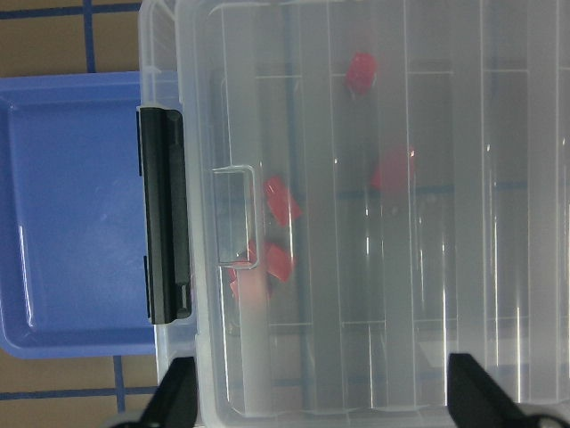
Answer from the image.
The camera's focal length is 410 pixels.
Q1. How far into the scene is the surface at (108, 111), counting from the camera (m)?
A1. about 0.495m

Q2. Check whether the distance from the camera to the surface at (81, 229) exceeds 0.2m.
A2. yes

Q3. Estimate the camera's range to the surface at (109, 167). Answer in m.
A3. about 0.501m

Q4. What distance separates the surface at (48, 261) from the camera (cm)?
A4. about 51.1cm

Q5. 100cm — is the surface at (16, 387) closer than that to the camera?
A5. yes

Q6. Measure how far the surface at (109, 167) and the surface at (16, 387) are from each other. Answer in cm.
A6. about 31.0cm

